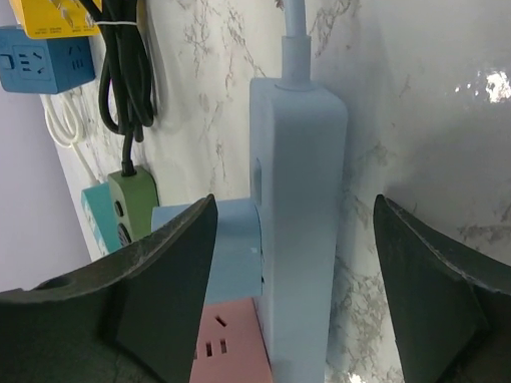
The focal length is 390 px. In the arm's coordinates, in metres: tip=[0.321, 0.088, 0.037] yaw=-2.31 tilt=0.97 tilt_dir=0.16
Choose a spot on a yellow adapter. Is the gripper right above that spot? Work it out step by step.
Yellow adapter: at (48, 11)
Going straight down, the gripper lands at: (294, 207)
Gap right in the image ≈ -0.290 m
Gap up in the image ≈ 0.076 m
Image right, in the arm's axes = (cos(yaw), sin(yaw)) = (cos(-2.31), sin(-2.31)) = (-0.674, -0.739)
Image up, in the arm's axes = (-sin(yaw), cos(yaw)) = (0.739, -0.674)
Move = gap right × image right + gap up × image up = -0.290 × (-0.674, -0.739) + 0.076 × (0.739, -0.674) = (0.252, 0.163) m
New position = tip + move = (0.321, 0.088) + (0.252, 0.163) = (0.573, 0.251) m
Distance to move = √(0.252² + 0.163²) = 0.300 m
Lined up (within 0.02 m)? 0.300 ≥ 0.02, so no
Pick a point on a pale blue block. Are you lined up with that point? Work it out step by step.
Pale blue block: at (235, 271)
Going straight down, the gripper lands at: (294, 207)
Gap right in the image ≈ -0.008 m
Gap up in the image ≈ -0.024 m
Image right, in the arm's axes = (cos(yaw), sin(yaw)) = (cos(-2.31), sin(-2.31)) = (-0.674, -0.739)
Image up, in the arm's axes = (-sin(yaw), cos(yaw)) = (0.739, -0.674)
Move = gap right × image right + gap up × image up = -0.008 × (-0.674, -0.739) + (-0.024) × (0.739, -0.674) = (-0.012, 0.022) m
New position = tip + move = (0.321, 0.088) + (-0.012, 0.022) = (0.309, 0.110) m
Distance to move = √((-0.012)² + 0.022²) = 0.025 m
Lined up (within 0.02 m)? 0.025 ≥ 0.02, so no
